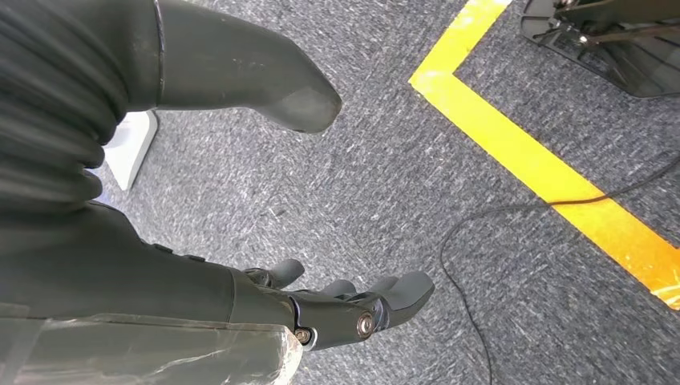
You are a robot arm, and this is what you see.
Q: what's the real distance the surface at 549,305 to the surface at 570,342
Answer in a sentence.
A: The direct distance between the surface at 549,305 and the surface at 570,342 works out to 60 millimetres.
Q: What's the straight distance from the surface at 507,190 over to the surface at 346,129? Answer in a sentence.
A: Measured point to point, the surface at 507,190 and the surface at 346,129 are 318 millimetres apart.
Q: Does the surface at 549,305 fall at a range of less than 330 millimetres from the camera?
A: no
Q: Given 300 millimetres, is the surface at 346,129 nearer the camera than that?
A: no
